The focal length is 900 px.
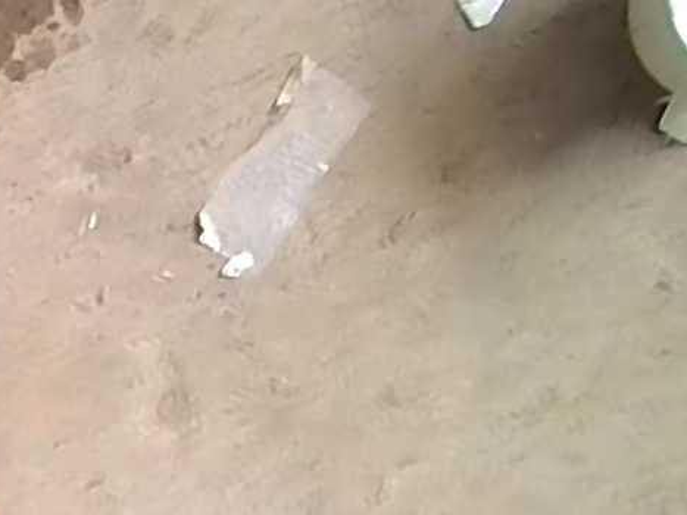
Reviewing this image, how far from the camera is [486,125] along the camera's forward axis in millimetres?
492

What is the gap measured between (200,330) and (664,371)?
0.260m

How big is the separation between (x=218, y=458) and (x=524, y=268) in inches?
8.07

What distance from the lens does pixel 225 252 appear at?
505 millimetres

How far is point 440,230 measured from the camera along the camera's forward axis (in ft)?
1.641

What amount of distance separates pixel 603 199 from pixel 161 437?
0.283m

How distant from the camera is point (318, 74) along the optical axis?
498 mm

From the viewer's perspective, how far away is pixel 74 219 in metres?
0.512

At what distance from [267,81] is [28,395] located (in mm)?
223

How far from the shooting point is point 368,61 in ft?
1.622

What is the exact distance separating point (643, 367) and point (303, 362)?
190mm

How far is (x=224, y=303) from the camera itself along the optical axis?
0.508 metres

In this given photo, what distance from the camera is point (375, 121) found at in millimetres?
496

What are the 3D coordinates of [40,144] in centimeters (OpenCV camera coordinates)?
(-17.0, -6.3, 51.0)

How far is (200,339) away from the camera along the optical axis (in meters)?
0.511

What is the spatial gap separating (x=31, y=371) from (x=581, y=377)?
310 millimetres

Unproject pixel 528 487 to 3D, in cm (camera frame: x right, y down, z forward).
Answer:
(10.5, 13.0, 50.8)

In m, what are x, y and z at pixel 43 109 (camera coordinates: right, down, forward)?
(-0.167, -0.082, 0.508)
